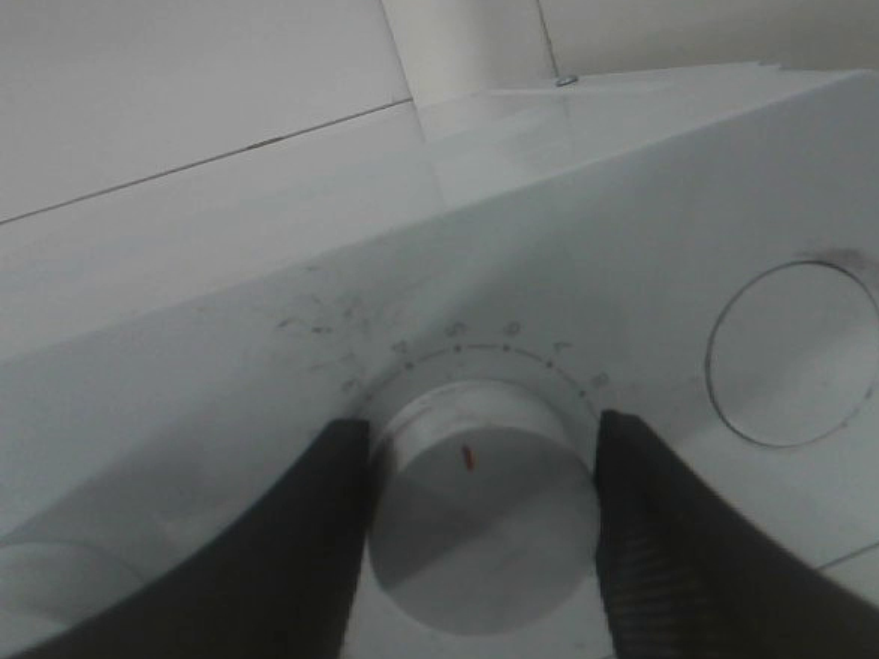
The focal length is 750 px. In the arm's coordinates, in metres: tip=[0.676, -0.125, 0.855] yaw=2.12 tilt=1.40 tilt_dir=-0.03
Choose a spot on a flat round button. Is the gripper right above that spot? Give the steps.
Flat round button: pixel (792, 355)
Spot straight below the gripper: (480, 472)
Offset right in the picture ≈ -0.002 m
Offset up in the picture ≈ -0.009 m (measured parallel to the ground, though from here the point appears above the landing spot)
Picture right, in the arm's axes = (cos(yaw), sin(yaw)) = (cos(2.12), sin(2.12)) = (-0.522, 0.853)
Picture up, in the arm's axes = (-sin(yaw), cos(yaw)) = (-0.853, -0.522)
Move = offset right × picture right + offset up × picture up = -0.002 × (-0.522, 0.853) + (-0.009) × (-0.853, -0.522) = (0.009, 0.003) m
Goal = tip + move = (0.676, -0.125) + (0.009, 0.003) = (0.685, -0.122) m
Distance to move = √(0.009² + 0.003²) = 0.009 m
Lined up (within 0.02 m)? 0.009 < 0.02, so yes
